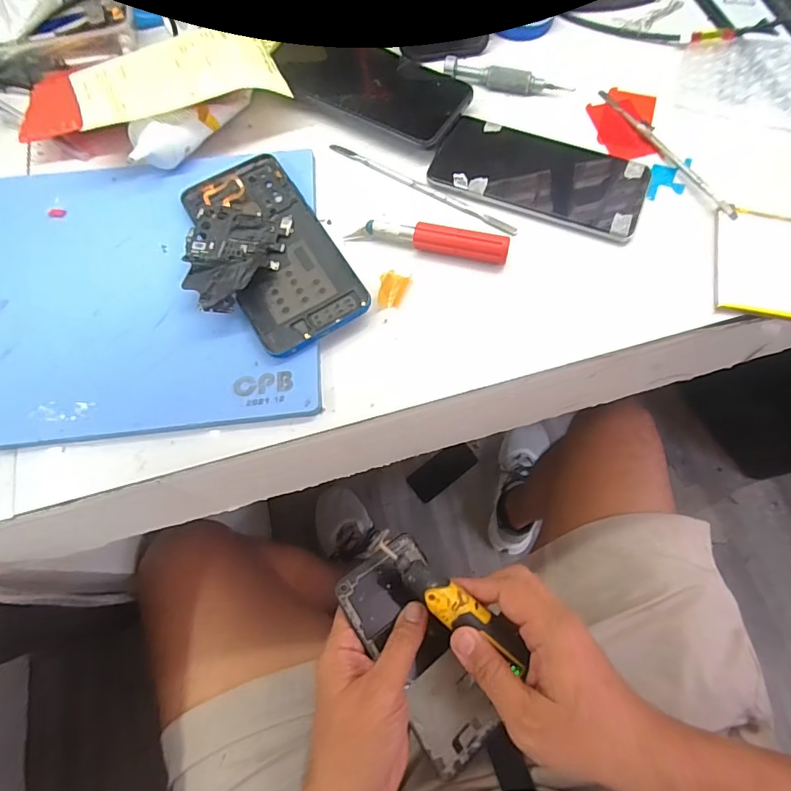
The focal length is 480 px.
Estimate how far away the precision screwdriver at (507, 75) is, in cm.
39.6
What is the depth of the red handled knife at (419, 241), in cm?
33.8
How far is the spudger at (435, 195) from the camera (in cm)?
36.6
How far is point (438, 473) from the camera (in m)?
1.041
